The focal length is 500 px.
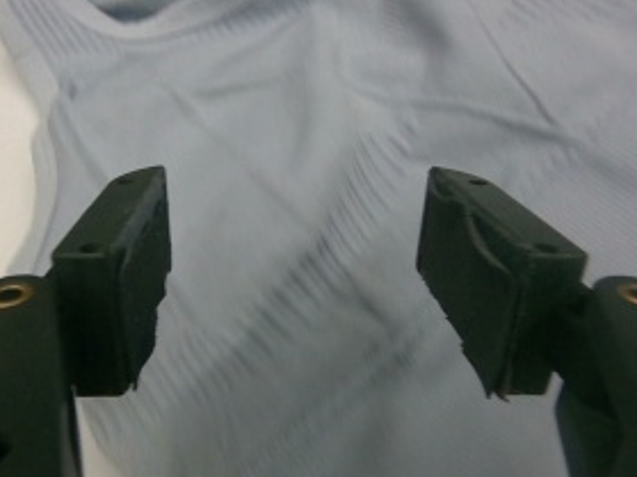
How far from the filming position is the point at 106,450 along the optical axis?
135 millimetres

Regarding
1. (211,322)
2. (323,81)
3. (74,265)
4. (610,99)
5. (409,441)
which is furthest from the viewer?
(323,81)

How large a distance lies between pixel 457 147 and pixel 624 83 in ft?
0.205

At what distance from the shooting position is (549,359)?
0.265 ft

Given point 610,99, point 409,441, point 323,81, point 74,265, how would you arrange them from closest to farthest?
point 74,265 → point 409,441 → point 610,99 → point 323,81

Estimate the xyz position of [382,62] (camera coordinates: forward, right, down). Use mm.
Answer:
(202, 25, -71)

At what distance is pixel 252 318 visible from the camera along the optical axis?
0.151 meters

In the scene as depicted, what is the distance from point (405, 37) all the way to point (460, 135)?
57 millimetres

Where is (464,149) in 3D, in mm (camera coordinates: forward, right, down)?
(175, 49, -31)

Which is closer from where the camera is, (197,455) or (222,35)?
(197,455)

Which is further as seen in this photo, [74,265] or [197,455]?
[197,455]

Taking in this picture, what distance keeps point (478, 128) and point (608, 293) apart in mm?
115

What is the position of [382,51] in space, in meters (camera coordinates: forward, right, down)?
(0.205, 0.026, -0.077)

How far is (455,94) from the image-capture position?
0.619ft

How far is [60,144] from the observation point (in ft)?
0.653

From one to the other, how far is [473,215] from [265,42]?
159 millimetres

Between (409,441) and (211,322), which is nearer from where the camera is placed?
(409,441)

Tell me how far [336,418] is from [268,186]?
82 mm

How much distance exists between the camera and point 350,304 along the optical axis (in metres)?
0.151

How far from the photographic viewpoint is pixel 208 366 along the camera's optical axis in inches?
5.72

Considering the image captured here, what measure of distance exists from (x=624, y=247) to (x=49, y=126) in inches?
8.61

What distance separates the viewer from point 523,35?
0.658 feet

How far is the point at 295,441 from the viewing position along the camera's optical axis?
13.2 centimetres
